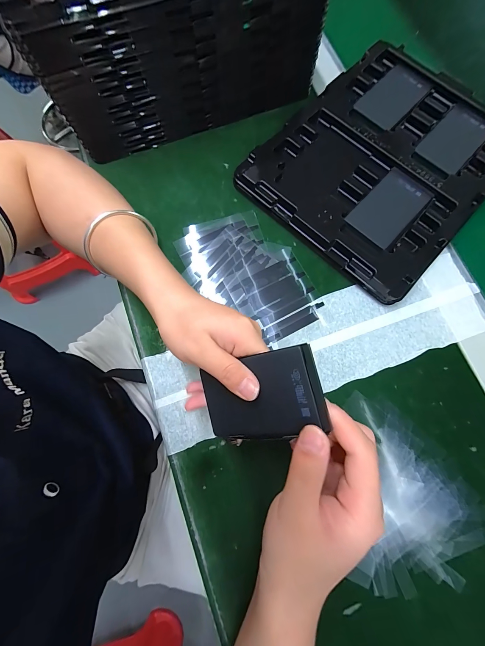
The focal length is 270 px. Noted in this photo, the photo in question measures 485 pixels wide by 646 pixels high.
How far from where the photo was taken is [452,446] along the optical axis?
0.243m

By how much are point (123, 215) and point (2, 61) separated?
0.997 meters

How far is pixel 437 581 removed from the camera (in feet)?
0.716

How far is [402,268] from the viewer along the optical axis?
0.260 meters

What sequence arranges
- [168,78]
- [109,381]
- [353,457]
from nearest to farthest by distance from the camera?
[353,457]
[168,78]
[109,381]

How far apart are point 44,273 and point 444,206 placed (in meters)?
1.113

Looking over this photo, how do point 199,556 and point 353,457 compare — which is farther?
point 199,556

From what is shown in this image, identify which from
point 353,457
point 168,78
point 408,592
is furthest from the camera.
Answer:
point 168,78

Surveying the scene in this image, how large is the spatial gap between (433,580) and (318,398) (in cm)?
20.7

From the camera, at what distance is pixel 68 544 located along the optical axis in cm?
19.9

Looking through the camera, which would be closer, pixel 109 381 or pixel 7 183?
pixel 7 183

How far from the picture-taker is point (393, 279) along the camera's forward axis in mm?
259

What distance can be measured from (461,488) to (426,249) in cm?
22.1

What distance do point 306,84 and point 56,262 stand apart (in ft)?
3.111

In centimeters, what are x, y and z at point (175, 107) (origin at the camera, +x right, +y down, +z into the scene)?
(-7.2, -23.2, 28.7)

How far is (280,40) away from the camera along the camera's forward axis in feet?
0.870

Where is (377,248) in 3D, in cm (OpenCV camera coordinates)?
(13.5, -7.5, 26.8)

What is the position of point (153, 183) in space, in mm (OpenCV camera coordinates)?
(-102, -160, 306)

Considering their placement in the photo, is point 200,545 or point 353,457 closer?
point 353,457

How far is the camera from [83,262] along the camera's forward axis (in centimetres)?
98.4

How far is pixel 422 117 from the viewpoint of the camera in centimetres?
31.2

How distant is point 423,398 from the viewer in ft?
0.833

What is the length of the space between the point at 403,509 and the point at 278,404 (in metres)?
0.168
